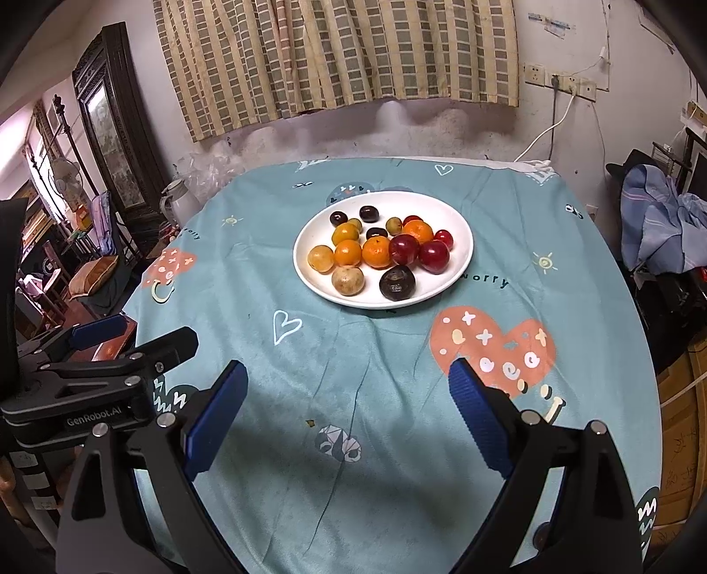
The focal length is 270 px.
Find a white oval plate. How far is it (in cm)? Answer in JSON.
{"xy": [455, 261], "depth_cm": 34.1}
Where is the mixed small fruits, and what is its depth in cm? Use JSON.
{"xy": [376, 252], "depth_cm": 35.2}
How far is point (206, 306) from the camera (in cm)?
38.6
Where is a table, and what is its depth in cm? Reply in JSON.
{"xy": [309, 486], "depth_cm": 20.3}
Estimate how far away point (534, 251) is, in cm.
33.3
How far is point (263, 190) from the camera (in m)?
0.612
